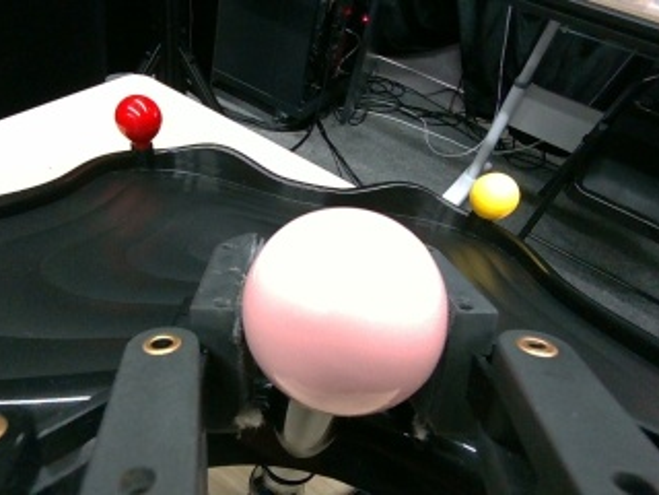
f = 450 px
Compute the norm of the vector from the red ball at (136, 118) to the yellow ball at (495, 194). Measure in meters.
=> The red ball at (136, 118) and the yellow ball at (495, 194) sit about 0.241 m from each other.
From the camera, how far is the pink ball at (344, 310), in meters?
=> The pink ball at (344, 310) has a depth from the camera of 0.070 m.
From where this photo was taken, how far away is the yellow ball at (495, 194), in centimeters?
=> The distance from the camera to the yellow ball at (495, 194) is 29.7 cm.
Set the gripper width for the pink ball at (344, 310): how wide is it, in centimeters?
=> The width of the pink ball at (344, 310) is 3.4 cm.
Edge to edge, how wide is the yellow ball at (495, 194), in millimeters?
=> From the image, the width of the yellow ball at (495, 194) is estimated at 32 mm.
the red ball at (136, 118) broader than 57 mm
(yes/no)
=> no
